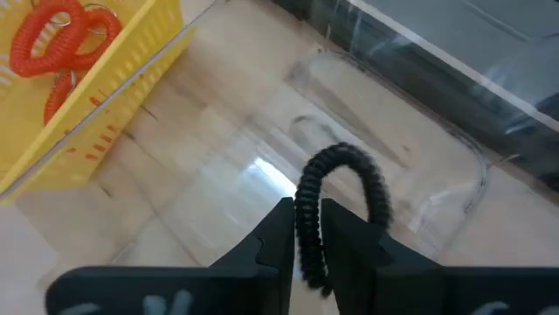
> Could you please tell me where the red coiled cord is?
In the yellow basket
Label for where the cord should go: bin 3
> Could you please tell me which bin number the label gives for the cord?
The label says the cord should go in bin 3.
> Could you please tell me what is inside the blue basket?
The basket in view is yellow rather than blue, and it has a red coiled cord in it.
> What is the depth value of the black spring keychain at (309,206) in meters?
0.097
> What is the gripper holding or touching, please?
A black coiled cord
